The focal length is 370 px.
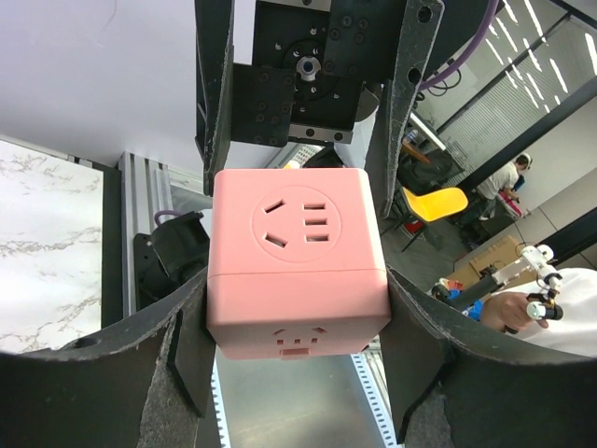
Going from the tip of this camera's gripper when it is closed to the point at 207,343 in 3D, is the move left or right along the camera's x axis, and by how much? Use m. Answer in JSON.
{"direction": "left", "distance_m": 0.028}

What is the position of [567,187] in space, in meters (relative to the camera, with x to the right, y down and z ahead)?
(2.734, -0.396, 3.748)

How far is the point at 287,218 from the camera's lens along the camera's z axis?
127mm

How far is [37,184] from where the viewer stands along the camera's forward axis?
54.9cm

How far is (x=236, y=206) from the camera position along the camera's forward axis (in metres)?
0.13

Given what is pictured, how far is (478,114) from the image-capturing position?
4062 mm

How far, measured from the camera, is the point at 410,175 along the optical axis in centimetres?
374.7

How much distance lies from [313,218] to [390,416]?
2.477 feet

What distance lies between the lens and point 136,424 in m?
0.07

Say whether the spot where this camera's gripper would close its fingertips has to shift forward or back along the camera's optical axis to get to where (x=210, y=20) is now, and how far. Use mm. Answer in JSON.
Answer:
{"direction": "forward", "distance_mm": 42}

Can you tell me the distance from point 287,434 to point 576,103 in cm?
435.5

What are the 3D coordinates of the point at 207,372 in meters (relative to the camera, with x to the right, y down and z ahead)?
(-0.030, 0.046, 0.115)

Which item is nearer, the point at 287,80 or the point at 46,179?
the point at 287,80

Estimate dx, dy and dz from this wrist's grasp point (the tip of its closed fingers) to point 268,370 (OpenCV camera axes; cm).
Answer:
(-5.9, 22.7, 47.1)

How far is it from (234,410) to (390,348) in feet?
1.62

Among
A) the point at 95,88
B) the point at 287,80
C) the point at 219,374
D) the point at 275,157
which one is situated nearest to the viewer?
the point at 287,80

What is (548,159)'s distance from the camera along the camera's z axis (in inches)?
152.45

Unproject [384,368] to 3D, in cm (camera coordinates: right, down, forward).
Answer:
(2.8, 4.9, 12.6)

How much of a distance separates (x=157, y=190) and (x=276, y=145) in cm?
53.4

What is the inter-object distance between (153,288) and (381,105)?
0.45 metres

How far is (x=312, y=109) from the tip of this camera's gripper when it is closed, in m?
0.14

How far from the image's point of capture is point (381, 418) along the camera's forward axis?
0.72 meters

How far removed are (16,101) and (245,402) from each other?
1.965ft

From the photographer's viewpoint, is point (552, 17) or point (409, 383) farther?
point (552, 17)

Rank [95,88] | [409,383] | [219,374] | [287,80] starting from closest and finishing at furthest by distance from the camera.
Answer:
[409,383], [287,80], [219,374], [95,88]

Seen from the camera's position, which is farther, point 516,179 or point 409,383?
point 516,179

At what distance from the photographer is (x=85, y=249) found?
0.54m
